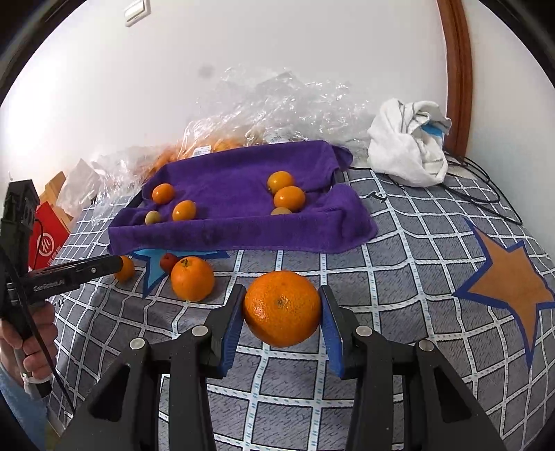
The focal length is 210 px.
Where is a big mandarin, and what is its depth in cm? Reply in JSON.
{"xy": [282, 307], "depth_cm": 9.3}
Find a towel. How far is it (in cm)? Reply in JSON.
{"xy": [226, 184], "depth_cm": 33.7}
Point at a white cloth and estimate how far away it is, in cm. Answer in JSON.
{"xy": [401, 151], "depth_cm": 24.1}
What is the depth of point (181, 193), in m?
0.340
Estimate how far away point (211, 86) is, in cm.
41.0
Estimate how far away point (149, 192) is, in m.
0.331
